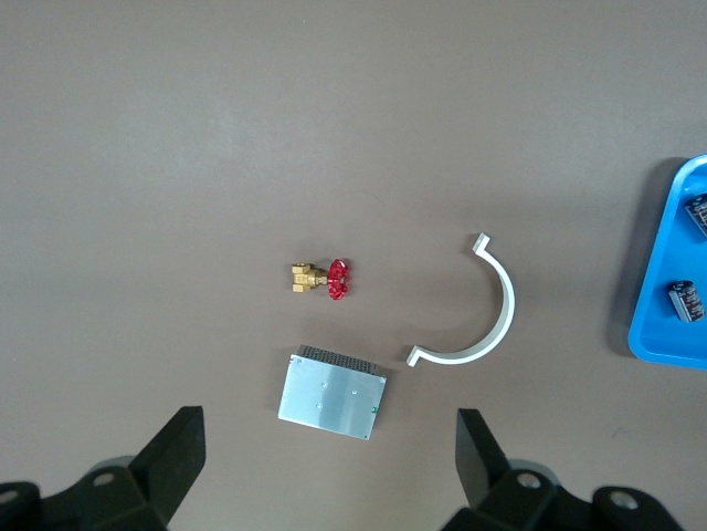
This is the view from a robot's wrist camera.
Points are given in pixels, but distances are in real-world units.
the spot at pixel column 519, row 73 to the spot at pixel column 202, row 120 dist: 39.5 centimetres
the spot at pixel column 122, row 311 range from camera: 60.1 centimetres
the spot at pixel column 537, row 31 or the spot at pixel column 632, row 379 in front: the spot at pixel column 537, row 31
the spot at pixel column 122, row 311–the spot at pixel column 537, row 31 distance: 65.0 centimetres
